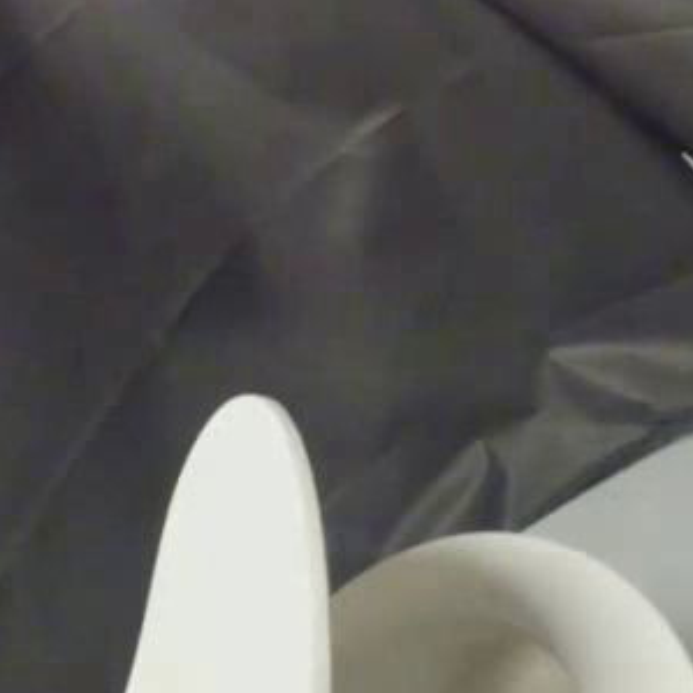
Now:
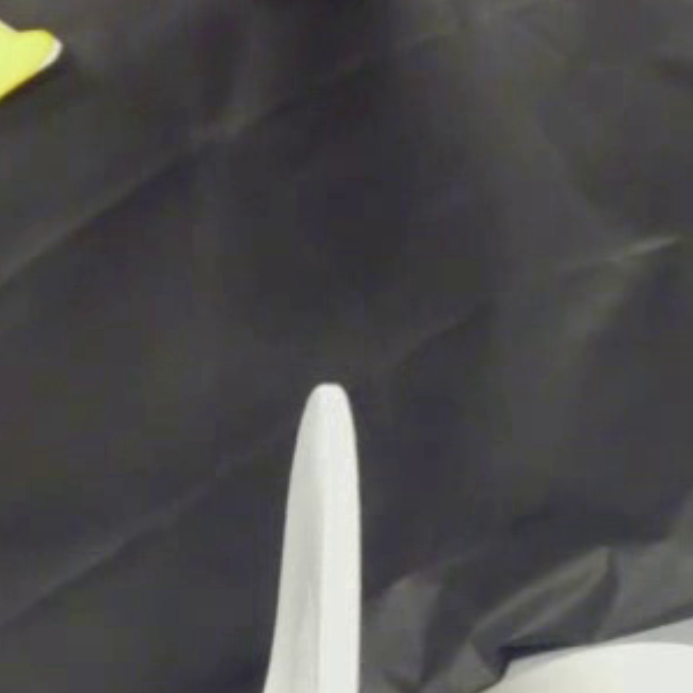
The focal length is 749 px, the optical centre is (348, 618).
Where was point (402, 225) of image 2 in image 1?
[99, 200]
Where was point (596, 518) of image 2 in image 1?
[450, 416]
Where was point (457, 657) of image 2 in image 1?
hidden
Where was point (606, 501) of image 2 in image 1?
[451, 396]
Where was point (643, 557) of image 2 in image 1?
[520, 438]
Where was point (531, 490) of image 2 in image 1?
[368, 408]
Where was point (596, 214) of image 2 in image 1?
[290, 113]
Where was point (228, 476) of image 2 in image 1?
[50, 493]
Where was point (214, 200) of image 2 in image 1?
out of view
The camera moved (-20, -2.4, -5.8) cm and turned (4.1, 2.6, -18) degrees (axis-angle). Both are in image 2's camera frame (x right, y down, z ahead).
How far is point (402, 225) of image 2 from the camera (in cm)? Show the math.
Match in image 1: (99, 200)
Lens distortion: too large to triangulate
Estimated depth ≈ 76.0 cm
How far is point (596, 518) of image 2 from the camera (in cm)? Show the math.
Match in image 1: (450, 416)
Lens distortion: too large to triangulate
Estimated depth ≈ 108.9 cm
